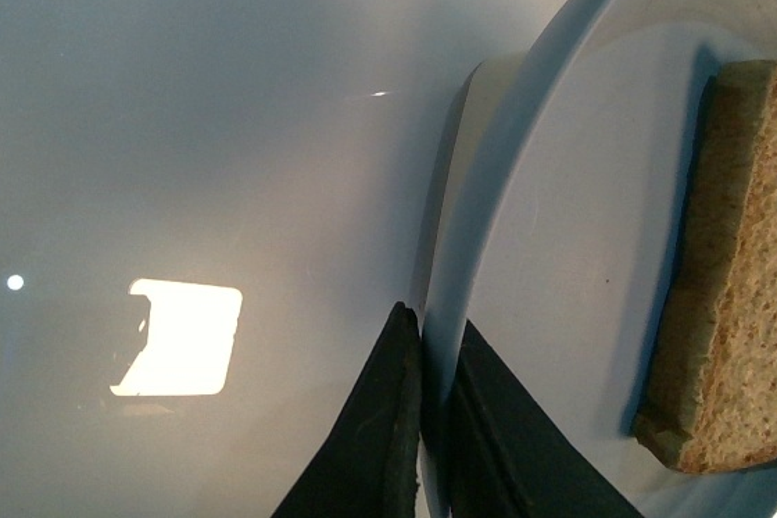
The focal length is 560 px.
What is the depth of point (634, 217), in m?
0.141
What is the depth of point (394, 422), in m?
0.071
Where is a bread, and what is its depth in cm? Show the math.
Location: (731, 396)
Edge pixels: (726, 65), (726, 470)
Span in pixels = 470 − 65 = 405 px
True span ≈ 11.5 cm
Depth = focal length × true span ÷ span in pixels = 560 × 11.5 ÷ 405 = 15.9 cm
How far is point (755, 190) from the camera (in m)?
0.145
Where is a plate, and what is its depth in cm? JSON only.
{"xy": [552, 257], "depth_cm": 12.6}
